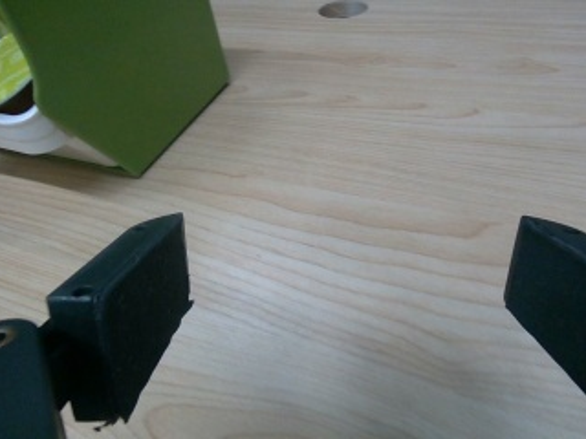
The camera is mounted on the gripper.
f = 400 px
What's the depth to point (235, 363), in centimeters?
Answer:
It's about 15.6 centimeters away.
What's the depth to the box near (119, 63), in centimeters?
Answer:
It's about 21.3 centimeters away.
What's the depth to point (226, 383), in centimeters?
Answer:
It's about 15.1 centimeters away.
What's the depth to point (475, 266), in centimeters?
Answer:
It's about 17.0 centimeters away.
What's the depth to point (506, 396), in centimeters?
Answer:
It's about 13.3 centimeters away.
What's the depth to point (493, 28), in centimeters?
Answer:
It's about 32.4 centimeters away.
